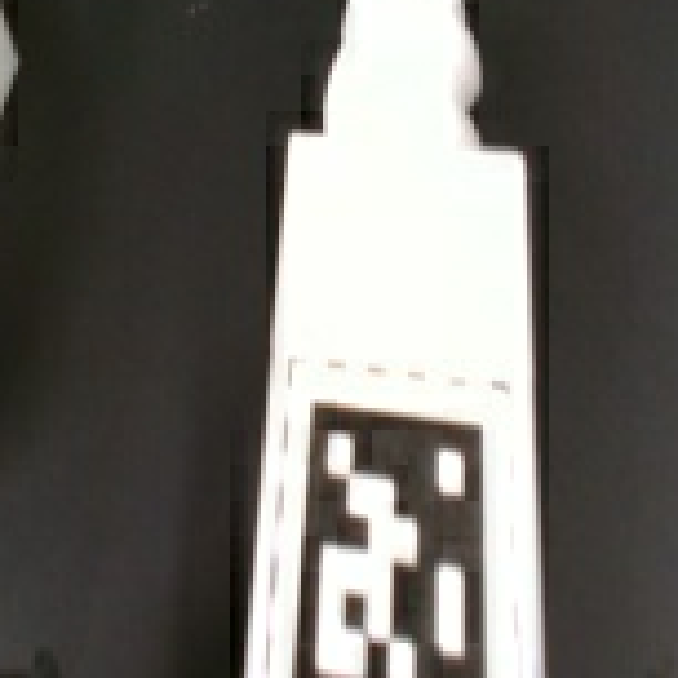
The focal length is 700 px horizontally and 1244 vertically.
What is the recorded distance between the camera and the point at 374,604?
0.237 feet

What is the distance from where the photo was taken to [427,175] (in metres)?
0.089

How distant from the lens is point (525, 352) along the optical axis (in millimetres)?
81

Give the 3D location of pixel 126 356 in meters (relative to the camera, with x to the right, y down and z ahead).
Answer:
(-0.036, 0.002, 0.118)

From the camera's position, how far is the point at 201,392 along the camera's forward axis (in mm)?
116

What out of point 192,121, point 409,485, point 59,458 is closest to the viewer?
point 409,485

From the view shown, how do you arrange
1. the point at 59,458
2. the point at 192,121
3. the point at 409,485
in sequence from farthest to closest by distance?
1. the point at 192,121
2. the point at 59,458
3. the point at 409,485

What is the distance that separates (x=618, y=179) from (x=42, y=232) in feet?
0.341

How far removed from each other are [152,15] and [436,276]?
0.082 metres

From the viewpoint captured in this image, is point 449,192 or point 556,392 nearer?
point 449,192

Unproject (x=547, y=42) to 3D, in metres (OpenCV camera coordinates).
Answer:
(0.040, -0.032, 0.138)

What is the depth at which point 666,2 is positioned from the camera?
141 millimetres

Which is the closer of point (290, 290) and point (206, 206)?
point (290, 290)

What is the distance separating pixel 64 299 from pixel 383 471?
0.070 meters

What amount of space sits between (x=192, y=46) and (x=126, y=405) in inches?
1.81

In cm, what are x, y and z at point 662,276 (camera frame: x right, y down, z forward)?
(5.5, -0.6, 12.2)

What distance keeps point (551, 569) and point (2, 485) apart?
0.086 metres

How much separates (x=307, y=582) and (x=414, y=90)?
47mm

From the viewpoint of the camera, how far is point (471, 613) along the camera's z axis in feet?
0.236

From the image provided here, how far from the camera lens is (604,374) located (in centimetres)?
11.6

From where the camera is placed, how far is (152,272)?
0.123 metres

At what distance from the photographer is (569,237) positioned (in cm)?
12.4

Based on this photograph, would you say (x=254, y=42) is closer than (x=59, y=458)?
No
